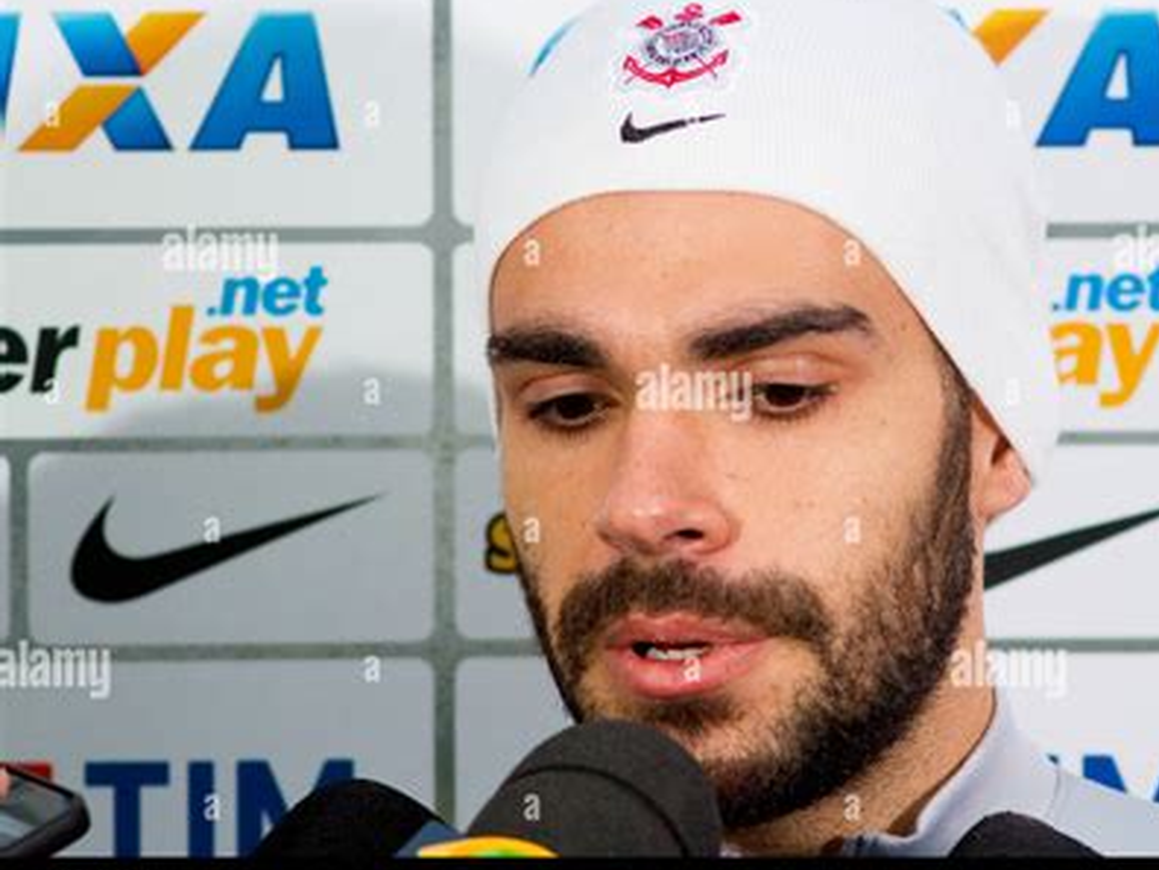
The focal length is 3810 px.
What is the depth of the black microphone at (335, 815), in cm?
107.3
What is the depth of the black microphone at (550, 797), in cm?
99.6
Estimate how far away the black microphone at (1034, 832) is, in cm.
104.1
